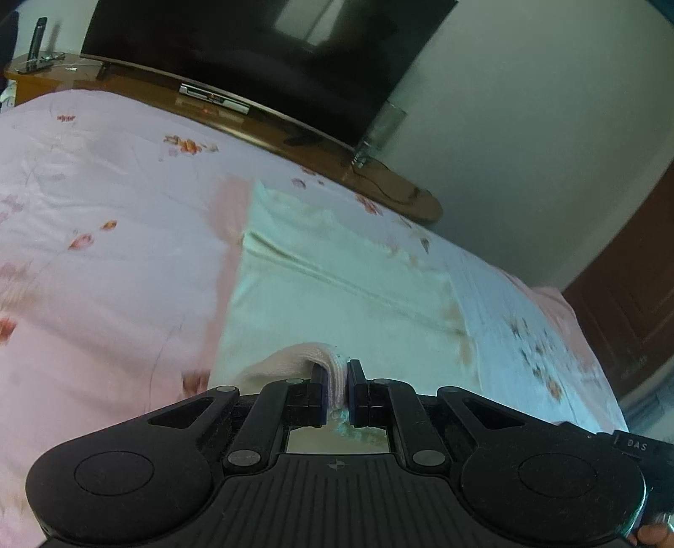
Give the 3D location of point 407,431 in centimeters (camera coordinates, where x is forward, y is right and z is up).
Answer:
(7.1, 1.7, -3.4)

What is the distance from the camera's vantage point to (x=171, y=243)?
304mm

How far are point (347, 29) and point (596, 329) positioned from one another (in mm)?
1933

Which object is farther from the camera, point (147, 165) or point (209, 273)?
point (147, 165)

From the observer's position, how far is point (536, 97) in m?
1.025

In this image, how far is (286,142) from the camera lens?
0.914m

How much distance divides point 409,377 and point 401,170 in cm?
117.0

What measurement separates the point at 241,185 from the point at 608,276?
6.611 ft

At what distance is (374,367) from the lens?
33.8 centimetres

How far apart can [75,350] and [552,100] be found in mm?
1757

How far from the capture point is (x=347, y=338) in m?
0.348

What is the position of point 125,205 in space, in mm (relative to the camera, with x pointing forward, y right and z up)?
(298, -250, 103)

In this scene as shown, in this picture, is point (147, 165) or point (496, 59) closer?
point (147, 165)

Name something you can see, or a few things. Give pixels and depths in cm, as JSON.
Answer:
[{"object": "pale cream cloth", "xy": [337, 291], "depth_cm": 39.7}, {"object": "pink floral bedspread", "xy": [105, 202], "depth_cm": 28.0}, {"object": "black flat television", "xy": [253, 55], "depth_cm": 76.9}]

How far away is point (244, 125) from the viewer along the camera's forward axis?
891 mm

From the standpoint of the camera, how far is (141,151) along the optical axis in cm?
37.4

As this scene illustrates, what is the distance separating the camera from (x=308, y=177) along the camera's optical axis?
2.007 ft

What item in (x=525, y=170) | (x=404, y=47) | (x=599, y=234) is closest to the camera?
(x=404, y=47)
